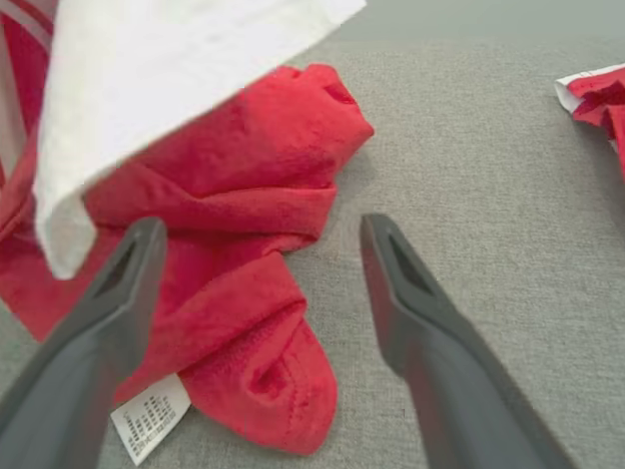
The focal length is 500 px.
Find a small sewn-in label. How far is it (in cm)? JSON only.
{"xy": [144, 419], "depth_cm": 19.3}
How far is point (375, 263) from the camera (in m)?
0.094
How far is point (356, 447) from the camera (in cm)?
17.6
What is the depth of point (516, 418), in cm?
6.2
